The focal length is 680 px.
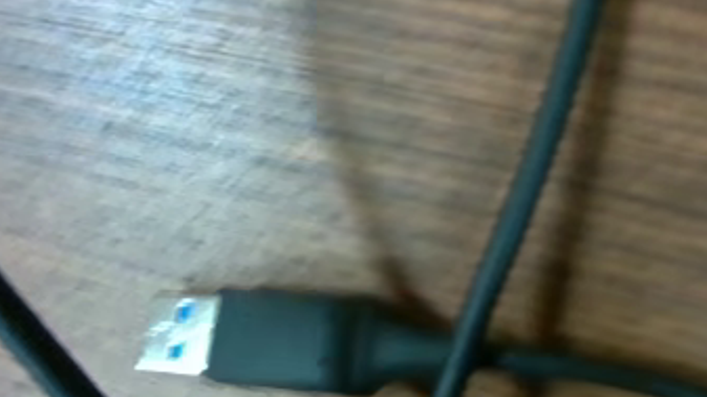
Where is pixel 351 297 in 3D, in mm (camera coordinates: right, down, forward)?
(0, 15, 104)

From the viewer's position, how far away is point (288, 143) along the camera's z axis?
10.6cm

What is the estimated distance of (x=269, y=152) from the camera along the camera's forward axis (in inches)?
4.21

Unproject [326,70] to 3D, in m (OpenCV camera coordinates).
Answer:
(-0.003, -0.018, 0.103)

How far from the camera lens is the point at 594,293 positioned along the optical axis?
3.59 inches

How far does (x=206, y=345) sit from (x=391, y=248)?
0.110 feet

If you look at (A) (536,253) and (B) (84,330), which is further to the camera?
(B) (84,330)

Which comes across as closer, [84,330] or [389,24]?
[389,24]

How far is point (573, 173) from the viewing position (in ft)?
0.300

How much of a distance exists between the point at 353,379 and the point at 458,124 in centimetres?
4.0

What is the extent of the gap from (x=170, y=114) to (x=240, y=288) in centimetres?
2.9

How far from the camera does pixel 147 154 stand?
11.4cm

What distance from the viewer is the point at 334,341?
99mm

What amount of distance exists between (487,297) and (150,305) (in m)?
0.057

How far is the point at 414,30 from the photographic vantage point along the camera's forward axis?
0.098m

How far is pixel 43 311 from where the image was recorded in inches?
4.87

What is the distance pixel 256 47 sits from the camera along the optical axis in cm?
10.7

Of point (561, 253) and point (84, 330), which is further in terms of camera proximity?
point (84, 330)

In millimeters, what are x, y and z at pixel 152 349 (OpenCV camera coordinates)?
(-33, 25, 116)

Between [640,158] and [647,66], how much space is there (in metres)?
0.012

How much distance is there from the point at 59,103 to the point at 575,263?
8.6cm
